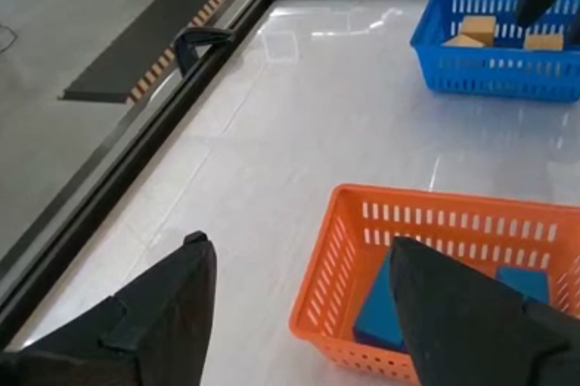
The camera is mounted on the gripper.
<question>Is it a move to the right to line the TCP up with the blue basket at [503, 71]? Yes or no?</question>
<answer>yes</answer>
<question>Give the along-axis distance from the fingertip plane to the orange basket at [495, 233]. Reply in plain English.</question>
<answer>Roughly 17.5 cm.</answer>
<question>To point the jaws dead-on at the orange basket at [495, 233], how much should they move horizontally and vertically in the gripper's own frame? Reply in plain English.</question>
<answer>To center the orange basket at [495, 233] on the tool axis, the gripper moves 13.8 cm to the right and 8.4 cm down.</answer>
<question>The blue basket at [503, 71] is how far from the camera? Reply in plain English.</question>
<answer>The camera is 40.8 cm from the blue basket at [503, 71].</answer>
